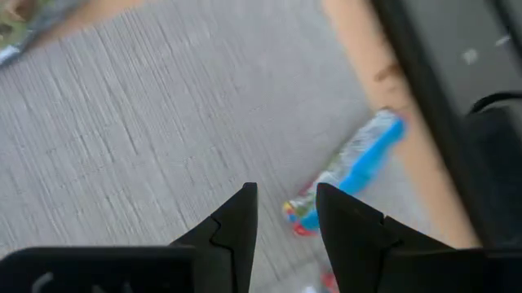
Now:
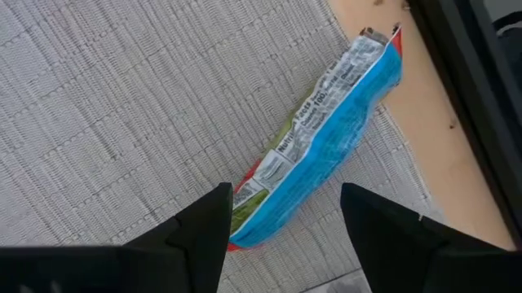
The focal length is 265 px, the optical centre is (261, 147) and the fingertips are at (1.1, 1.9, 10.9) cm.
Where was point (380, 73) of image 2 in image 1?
[393, 132]
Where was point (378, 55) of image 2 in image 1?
[393, 121]
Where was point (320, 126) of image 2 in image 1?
[356, 158]
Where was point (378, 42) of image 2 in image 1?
[393, 114]
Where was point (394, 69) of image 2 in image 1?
[404, 131]
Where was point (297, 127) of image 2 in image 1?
[342, 158]
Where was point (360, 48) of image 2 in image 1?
[382, 116]
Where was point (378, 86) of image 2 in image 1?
[392, 139]
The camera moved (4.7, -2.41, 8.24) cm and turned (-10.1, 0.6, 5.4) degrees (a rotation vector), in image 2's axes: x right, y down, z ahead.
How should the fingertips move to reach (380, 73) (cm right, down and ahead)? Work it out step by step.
Same point in image 1: (393, 132)
Lens distortion: small
With the camera's turn undone = (393, 132) rotated by (10.1, -0.6, -5.4) degrees = (389, 72)
Parallax in x = 389 - 380 = 9 px, too small to triangulate
Depth by eye: about 11.5 cm
Right of the camera = (x - centre x) * depth / focal length = (380 - 261) * 11.5 / 265 = 5.2 cm
Down from the camera = (y - centre y) * depth / focal length = (73 - 147) * 11.5 / 265 = -3.2 cm
From the fingertips = (right, down, depth) - fingertips = (5.2, -3.2, 11.5) - (1.1, 1.9, 10.9) = (4.1, -5.1, 0.6) cm
Would the fingertips close on that exact spot? no
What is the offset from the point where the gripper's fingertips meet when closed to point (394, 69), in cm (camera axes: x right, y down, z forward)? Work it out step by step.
Same point in image 1: (404, 131)
Lens distortion: small
With the camera's turn undone = (404, 131) rotated by (10.1, -0.6, -5.4) degrees = (400, 70)
Parallax in x = 400 - 394 = 6 px, too small to triangulate
Depth by eye: about 11.8 cm
Right of the camera = (x - centre x) * depth / focal length = (394 - 261) * 11.8 / 265 = 5.9 cm
Down from the camera = (y - centre y) * depth / focal length = (69 - 147) * 11.8 / 265 = -3.5 cm
From the fingertips = (right, down, depth) - fingertips = (5.9, -3.5, 11.8) - (1.1, 1.9, 10.9) = (4.8, -5.4, 0.9) cm
Would the fingertips close on that exact spot? no
